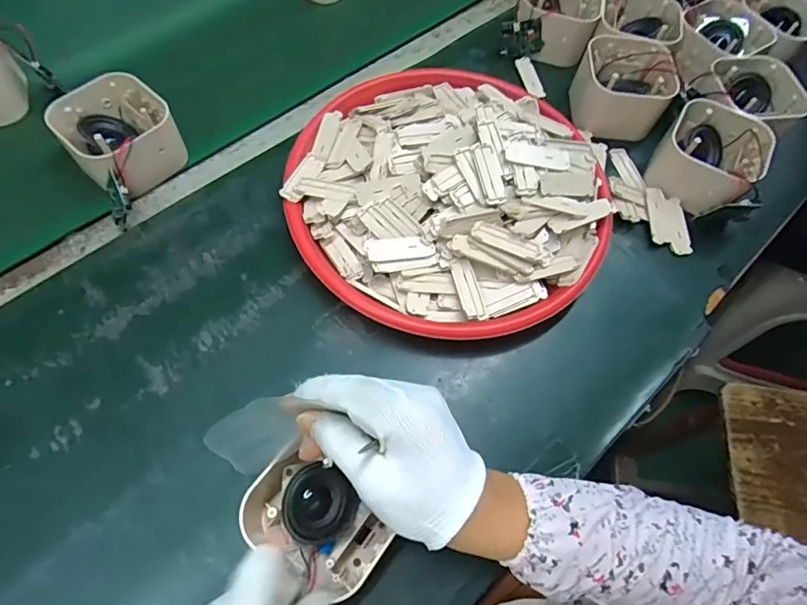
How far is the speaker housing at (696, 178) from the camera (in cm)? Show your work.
Opposite edges: (752, 116), (686, 212)
True size: about 11.6 cm
Size in the image = sqrt((752 - 686)^2 + (212 - 116)^2) = 116 px
Focal length: about 490 px
Distance = focal length * true size / size in the image = 490 * 11.6 / 116 = 49.0 cm
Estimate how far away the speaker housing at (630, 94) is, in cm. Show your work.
Opposite edges: (569, 87), (680, 87)
True size: about 11.7 cm
Size in the image = 680 - 569 = 111 px
Distance = focal length * true size / size in the image = 490 * 11.7 / 111 = 51.6 cm
